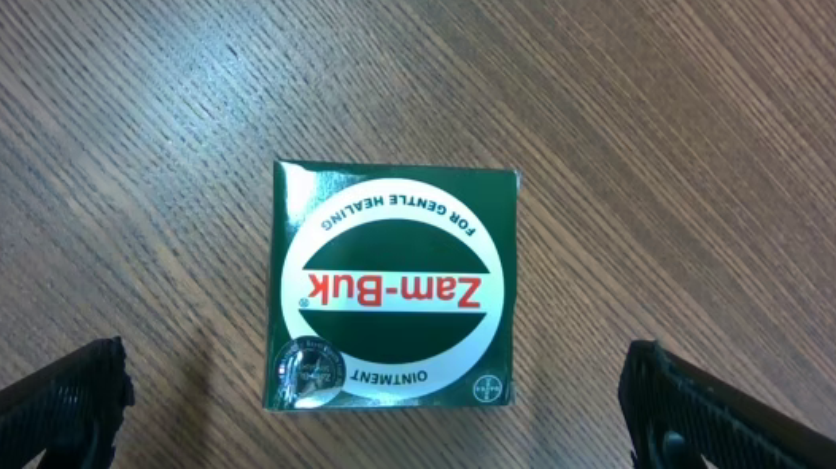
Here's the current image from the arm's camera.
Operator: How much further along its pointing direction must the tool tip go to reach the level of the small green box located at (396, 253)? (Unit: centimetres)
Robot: 4.0 centimetres in the pointing direction.
